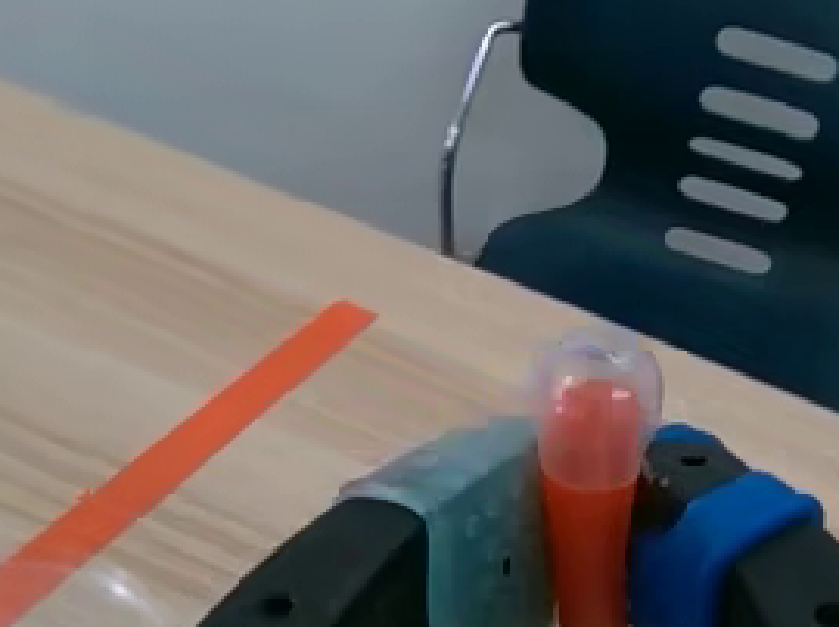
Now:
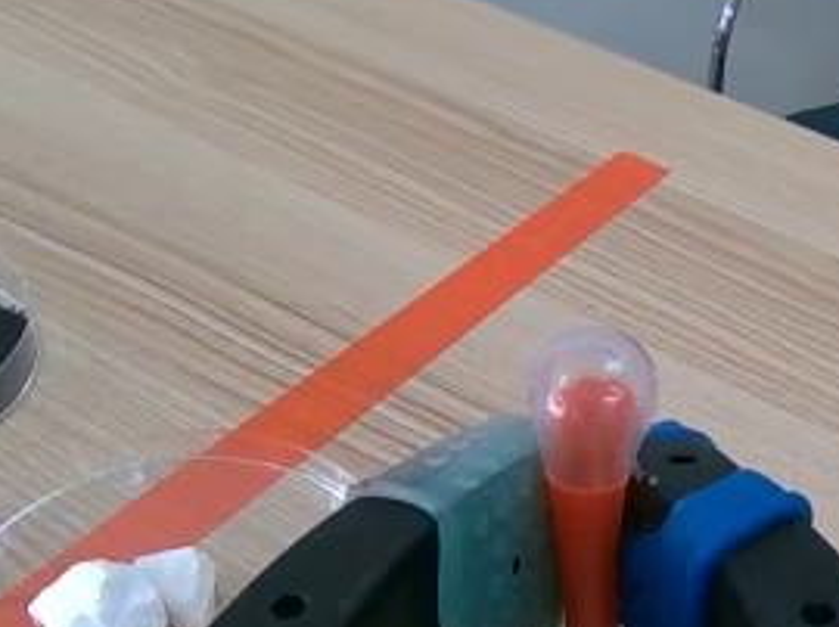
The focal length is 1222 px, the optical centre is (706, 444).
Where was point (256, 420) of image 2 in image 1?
[45, 534]
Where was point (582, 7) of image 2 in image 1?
[321, 114]
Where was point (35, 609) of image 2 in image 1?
out of view
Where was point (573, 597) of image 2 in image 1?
on the gripper
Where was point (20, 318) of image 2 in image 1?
out of view
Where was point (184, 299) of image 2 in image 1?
out of view
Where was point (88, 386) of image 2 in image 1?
out of view
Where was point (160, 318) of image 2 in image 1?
out of view
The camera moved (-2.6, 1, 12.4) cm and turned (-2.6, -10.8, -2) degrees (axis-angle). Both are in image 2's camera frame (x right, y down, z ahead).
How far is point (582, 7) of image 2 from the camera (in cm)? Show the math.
Match in image 1: (321, 114)
Lens distortion: small
Corrected for the turn = (321, 114) rotated by (2.6, 10.8, 2) degrees = (572, 59)
Parallax in y = 59 - 7 = 52 px
Pixels from centre = 59 - 444 = -385 px
Depth = (focal length × move down - pixels from centre × move ahead) / parallax = (1222 × 1 - (-385) × 12.4) / 52 = (1222 - (-4774)) / 52 = 5996 / 52 = 115.3 cm
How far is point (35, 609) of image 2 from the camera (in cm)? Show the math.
Match in image 1: out of view, so can't triangulate
Estimated depth ≈ 24.1 cm
